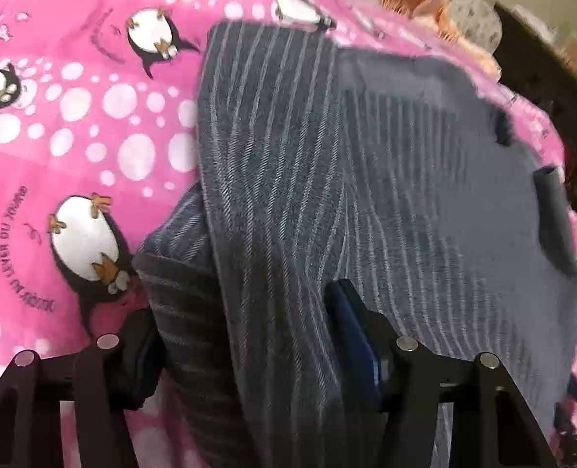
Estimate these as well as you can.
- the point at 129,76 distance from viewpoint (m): 0.13
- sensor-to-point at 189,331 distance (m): 0.09
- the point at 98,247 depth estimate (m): 0.10
